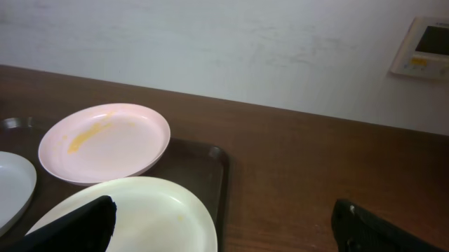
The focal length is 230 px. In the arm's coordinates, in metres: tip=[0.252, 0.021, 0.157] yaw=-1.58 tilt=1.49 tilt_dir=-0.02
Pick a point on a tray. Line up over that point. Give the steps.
Tray: pixel (193, 164)
Spot straight below the gripper: below the image
Offset right in the image ~ -0.029 m
Offset up in the image ~ 0.229 m
Image right, in the arm's axes = (cos(yaw), sin(yaw)) = (cos(-1.58), sin(-1.58)) = (-0.009, -1.000)
Image up, in the arm's axes = (-sin(yaw), cos(yaw)) = (1.000, -0.009)
Move = offset right * image right + offset up * image up = -0.029 * (-0.009, -1.000) + 0.229 * (1.000, -0.009) = (0.229, 0.027) m
Goal = tip + move = (0.252, 0.021) + (0.229, 0.027) = (0.481, 0.048) m
Distance to move = sqrt(0.229**2 + 0.027**2) = 0.231 m
Lined up before moving (within 0.02 m)? 0.231 >= 0.02, so no
